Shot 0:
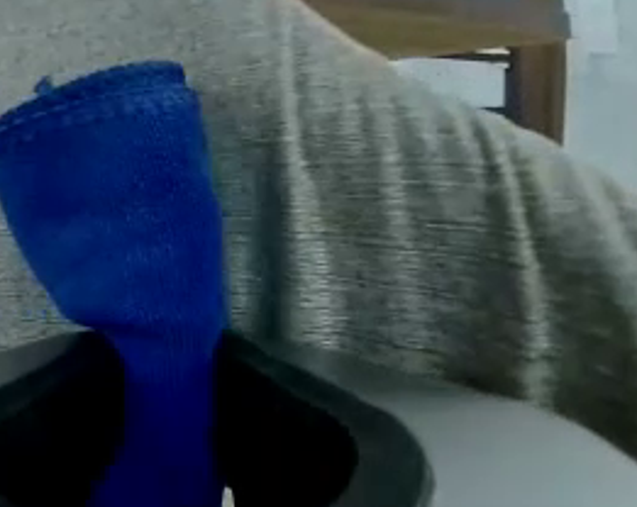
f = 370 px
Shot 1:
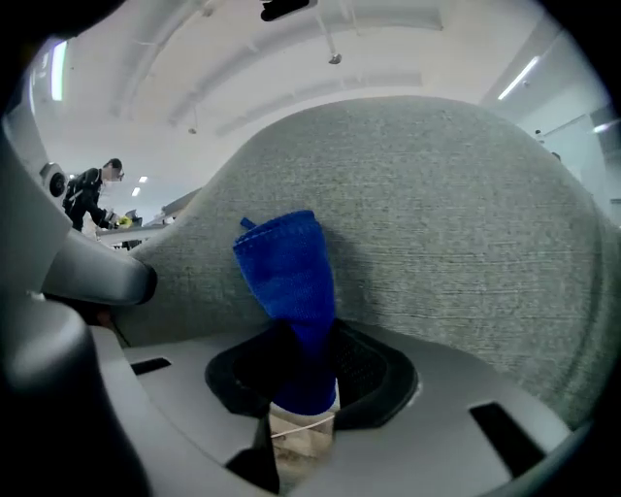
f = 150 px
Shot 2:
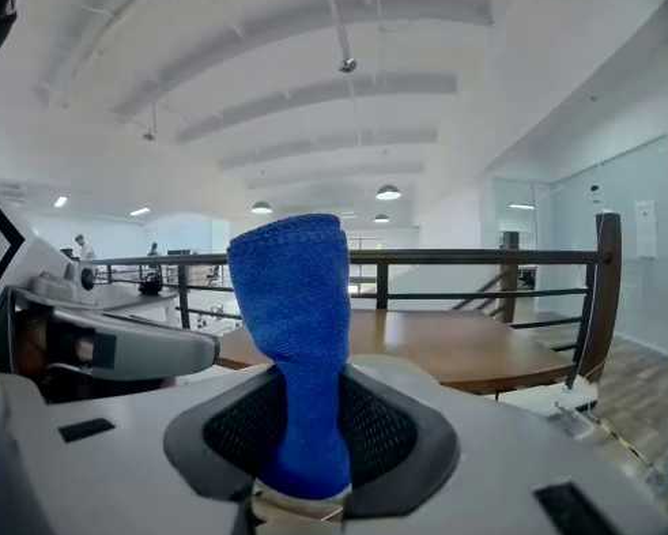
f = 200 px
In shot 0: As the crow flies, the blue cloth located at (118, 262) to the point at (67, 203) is 0.8 in.
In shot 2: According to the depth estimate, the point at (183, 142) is 134.1 in from the camera.
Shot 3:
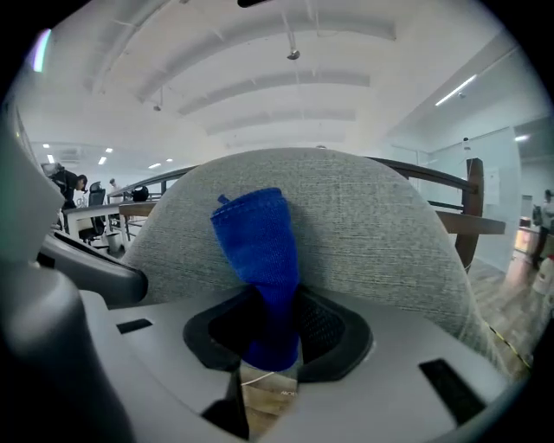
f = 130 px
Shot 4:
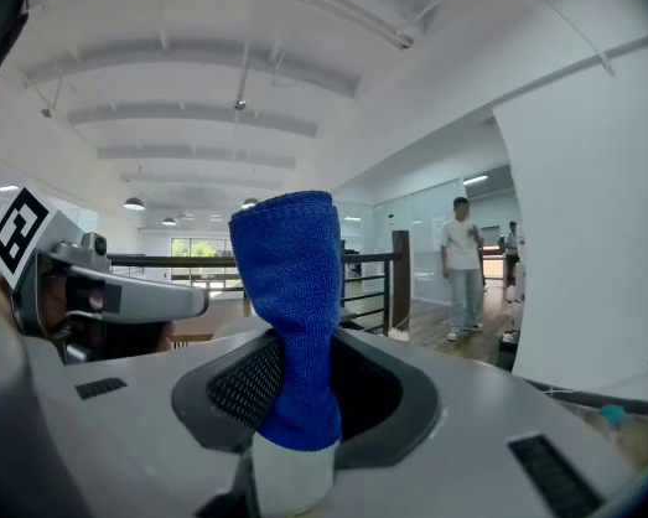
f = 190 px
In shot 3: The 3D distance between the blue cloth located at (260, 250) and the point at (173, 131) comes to 242.0 in.
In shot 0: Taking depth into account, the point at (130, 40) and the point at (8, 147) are 2.1 in apart.
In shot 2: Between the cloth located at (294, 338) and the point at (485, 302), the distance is 111.2 in.
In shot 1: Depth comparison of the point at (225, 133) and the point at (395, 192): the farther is the point at (225, 133).
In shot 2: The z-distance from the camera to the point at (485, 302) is 86.4 in.
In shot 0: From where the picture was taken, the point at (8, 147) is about 2.6 in away.
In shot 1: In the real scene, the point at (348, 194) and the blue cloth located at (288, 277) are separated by 2.6 in, point to point.
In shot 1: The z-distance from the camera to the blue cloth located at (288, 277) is 3.6 in.
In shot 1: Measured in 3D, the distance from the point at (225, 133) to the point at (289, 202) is 206.3 in.
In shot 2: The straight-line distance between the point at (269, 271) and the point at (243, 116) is 176.9 in.
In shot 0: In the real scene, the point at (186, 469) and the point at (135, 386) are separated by 1.4 in, point to point.
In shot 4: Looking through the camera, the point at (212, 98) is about 89.8 in away.
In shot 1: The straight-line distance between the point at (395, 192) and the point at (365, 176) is 0.9 in.
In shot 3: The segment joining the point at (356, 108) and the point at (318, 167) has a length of 193.9 in.
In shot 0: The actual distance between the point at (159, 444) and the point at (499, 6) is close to 60.0 in.
